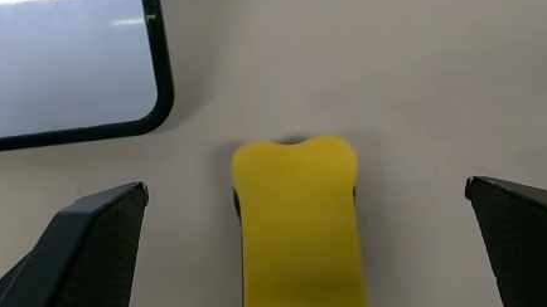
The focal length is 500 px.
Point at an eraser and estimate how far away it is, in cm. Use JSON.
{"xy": [305, 274], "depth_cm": 13.4}
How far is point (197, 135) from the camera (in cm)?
17.0
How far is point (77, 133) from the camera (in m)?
0.163
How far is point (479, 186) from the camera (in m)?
0.102
